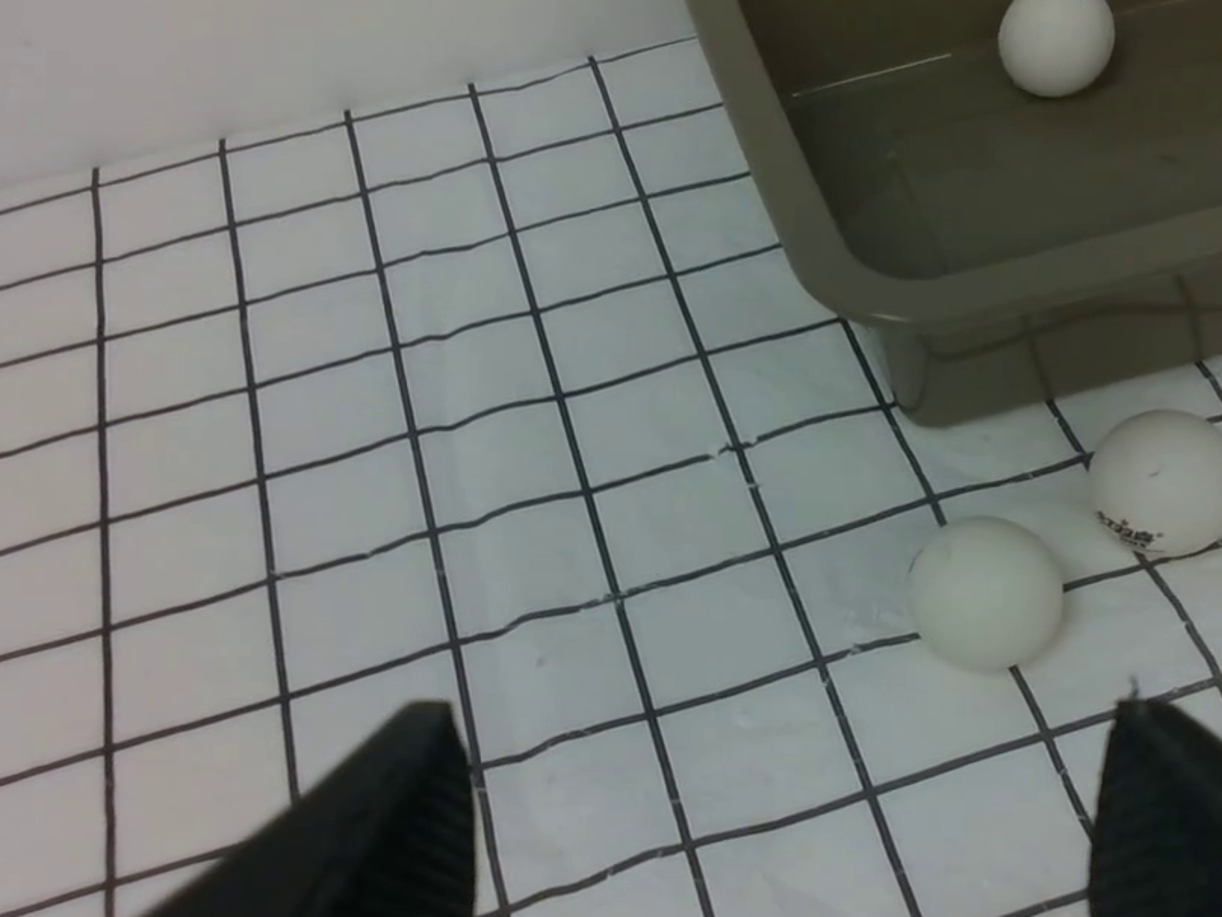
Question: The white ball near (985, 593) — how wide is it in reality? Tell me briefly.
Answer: Approximately 39 mm.

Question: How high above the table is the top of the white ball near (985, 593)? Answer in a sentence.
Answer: Its top is 35 mm up.

